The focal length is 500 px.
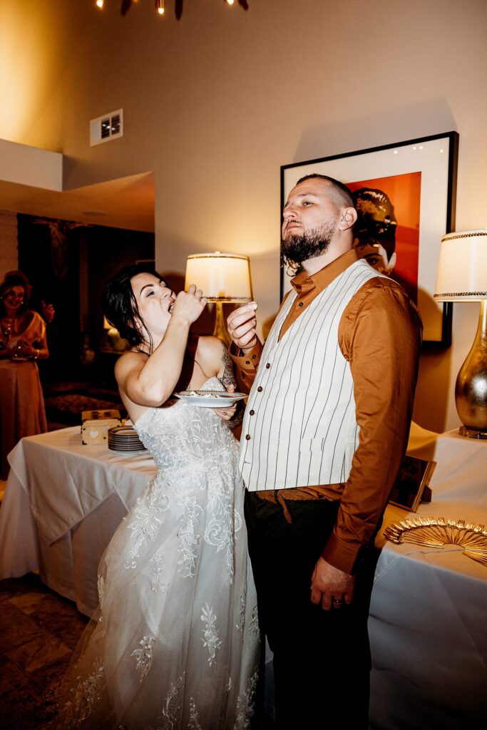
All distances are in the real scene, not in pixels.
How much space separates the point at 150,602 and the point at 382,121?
2.44m

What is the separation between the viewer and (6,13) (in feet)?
16.3

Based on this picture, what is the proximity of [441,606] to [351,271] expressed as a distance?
960 mm

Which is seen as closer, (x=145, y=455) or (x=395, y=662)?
(x=395, y=662)

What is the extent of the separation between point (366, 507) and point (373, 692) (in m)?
0.71

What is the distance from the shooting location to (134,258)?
9.54 m

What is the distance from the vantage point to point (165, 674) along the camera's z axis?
4.91 feet

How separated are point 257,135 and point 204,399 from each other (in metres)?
2.32

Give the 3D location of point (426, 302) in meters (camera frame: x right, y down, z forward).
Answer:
(0.88, -0.30, 2.40)

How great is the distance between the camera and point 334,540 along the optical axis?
1254 millimetres

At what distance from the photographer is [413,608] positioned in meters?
1.41

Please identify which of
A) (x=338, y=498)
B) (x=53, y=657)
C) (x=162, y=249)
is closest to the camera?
(x=338, y=498)

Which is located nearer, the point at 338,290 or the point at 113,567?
the point at 338,290

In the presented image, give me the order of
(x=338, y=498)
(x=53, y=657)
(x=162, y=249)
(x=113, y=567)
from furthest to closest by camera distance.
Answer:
(x=162, y=249) > (x=53, y=657) > (x=113, y=567) > (x=338, y=498)

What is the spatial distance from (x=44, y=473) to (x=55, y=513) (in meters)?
0.22

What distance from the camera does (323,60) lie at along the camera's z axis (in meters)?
2.74

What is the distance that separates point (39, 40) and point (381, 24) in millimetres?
3634

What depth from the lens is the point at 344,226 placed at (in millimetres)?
1530

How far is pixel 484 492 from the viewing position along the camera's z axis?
181 centimetres

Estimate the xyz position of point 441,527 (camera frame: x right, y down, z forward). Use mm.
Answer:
(623, 512, 1566)

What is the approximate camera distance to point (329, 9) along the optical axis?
2.68m

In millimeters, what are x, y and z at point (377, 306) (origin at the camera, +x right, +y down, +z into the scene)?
(336, -147, 1245)

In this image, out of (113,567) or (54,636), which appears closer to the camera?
(113,567)
